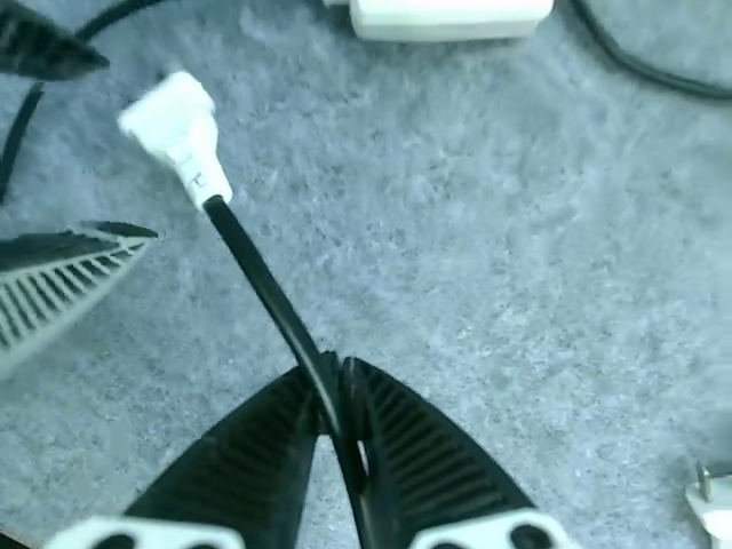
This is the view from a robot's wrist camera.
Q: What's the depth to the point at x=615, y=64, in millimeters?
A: 149 mm
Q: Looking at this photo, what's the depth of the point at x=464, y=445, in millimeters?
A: 96 mm
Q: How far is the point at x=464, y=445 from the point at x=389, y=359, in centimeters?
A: 8.1 cm
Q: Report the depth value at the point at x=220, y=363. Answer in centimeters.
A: 17.5 cm
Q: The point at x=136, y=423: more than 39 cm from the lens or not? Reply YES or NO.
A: NO
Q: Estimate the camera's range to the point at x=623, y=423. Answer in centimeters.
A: 18.6 cm
